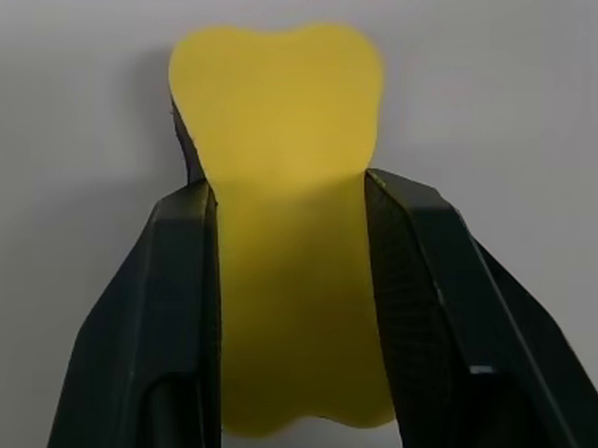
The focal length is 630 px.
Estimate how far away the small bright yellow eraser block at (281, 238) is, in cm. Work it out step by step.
Real size: about 6.2 cm
Endpoints: (275, 30), (288, 424)
Size in the image = sqrt((288 - 275)^2 + (424 - 30)^2) = 394 px
Distance = focal length * real size / size in the image = 630 * 6.2 / 394 = 9.9 cm
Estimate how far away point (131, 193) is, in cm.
11.9
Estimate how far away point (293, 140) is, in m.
0.10
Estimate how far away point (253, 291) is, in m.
0.09
